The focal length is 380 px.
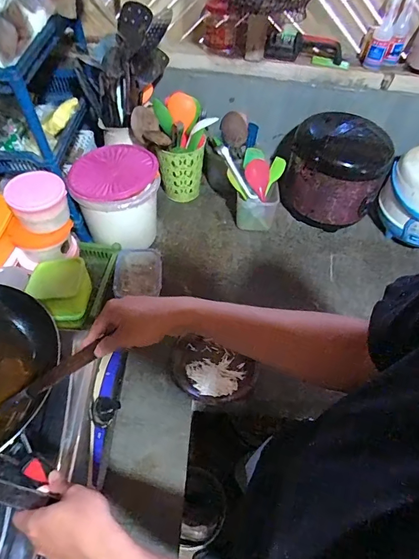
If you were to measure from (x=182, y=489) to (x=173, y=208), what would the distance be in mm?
751

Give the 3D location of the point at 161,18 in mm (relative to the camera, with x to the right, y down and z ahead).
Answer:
(-105, -571, 851)

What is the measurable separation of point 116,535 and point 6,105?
92.0cm

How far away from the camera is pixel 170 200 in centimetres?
114.9

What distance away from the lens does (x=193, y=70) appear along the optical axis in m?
1.057

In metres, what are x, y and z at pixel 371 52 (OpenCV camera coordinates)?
(0.429, -0.598, 1.003)

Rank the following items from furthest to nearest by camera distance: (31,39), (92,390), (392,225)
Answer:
(392,225), (31,39), (92,390)

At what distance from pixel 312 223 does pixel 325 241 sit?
6.4 cm

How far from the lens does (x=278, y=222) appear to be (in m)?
1.132

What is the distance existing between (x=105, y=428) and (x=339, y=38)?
110.7 centimetres

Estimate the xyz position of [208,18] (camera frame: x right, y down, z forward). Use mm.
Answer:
(-2, -675, 1000)

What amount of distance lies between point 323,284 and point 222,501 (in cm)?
72.1

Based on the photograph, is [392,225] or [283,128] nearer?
[392,225]

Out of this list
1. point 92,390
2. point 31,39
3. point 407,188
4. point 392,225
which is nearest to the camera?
point 92,390

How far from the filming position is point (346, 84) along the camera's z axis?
41.22 inches

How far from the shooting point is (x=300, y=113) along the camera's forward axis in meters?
1.111

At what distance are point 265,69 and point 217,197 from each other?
1.214 ft

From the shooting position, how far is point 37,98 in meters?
1.054

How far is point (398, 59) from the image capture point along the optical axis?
102.0 centimetres

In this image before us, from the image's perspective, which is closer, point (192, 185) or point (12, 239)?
point (12, 239)

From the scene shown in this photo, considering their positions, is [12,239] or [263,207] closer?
[12,239]

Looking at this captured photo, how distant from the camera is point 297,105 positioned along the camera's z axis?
1.092m

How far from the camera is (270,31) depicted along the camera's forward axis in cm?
99.8
